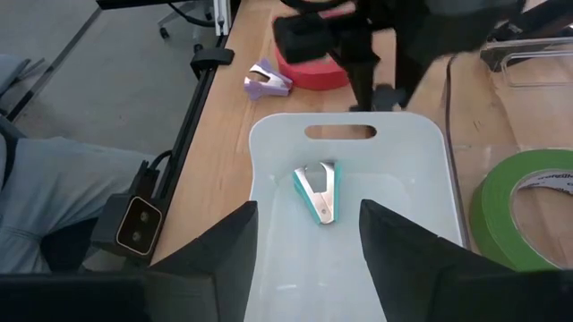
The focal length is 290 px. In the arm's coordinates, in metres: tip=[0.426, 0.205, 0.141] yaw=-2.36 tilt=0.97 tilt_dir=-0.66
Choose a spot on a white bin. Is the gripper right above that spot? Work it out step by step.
White bin: at (313, 286)
Where the gripper would land: (329, 289)
Error right in the image ~ -0.012 m
Error up in the image ~ 0.002 m
Image right, in the arm's axes = (cos(yaw), sin(yaw)) = (cos(-2.36), sin(-2.36)) = (-0.710, -0.704)
Image up, in the arm's axes = (-sin(yaw), cos(yaw)) = (0.704, -0.710)
Move = error right * image right + error up * image up = -0.012 * (-0.710, -0.704) + 0.002 * (0.704, -0.710) = (0.010, 0.007) m
Target = tip + move = (0.426, 0.205) + (0.010, 0.007) = (0.436, 0.212) m
Distance to move = sqrt(0.010**2 + 0.007**2) = 0.012 m
Lined up (within 0.02 m)? 0.012 < 0.02, so yes
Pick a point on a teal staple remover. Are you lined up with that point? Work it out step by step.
Teal staple remover: at (320, 201)
Where the gripper would land: (329, 289)
Error right in the image ~ -0.001 m
Error up in the image ~ 0.069 m
Image right, in the arm's axes = (cos(yaw), sin(yaw)) = (cos(-2.36), sin(-2.36)) = (-0.710, -0.704)
Image up, in the arm's axes = (-sin(yaw), cos(yaw)) = (0.704, -0.710)
Move = error right * image right + error up * image up = -0.001 * (-0.710, -0.704) + 0.069 * (0.704, -0.710) = (0.049, -0.048) m
Target = tip + move = (0.426, 0.205) + (0.049, -0.048) = (0.475, 0.157) m
Distance to move = sqrt(0.049**2 + (-0.048)**2) = 0.069 m
Lined up (within 0.02 m)? 0.069 >= 0.02, so no
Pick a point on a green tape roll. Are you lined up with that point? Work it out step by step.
Green tape roll: at (540, 168)
Where the gripper would land: (329, 289)
Error right in the image ~ 0.174 m
Error up in the image ~ 0.079 m
Image right, in the arm's axes = (cos(yaw), sin(yaw)) = (cos(-2.36), sin(-2.36)) = (-0.710, -0.704)
Image up, in the arm's axes = (-sin(yaw), cos(yaw)) = (0.704, -0.710)
Move = error right * image right + error up * image up = 0.174 * (-0.710, -0.704) + 0.079 * (0.704, -0.710) = (-0.068, -0.179) m
Target = tip + move = (0.426, 0.205) + (-0.068, -0.179) = (0.358, 0.026) m
Distance to move = sqrt((-0.068)**2 + (-0.179)**2) = 0.191 m
Lined up (within 0.02 m)? 0.191 >= 0.02, so no
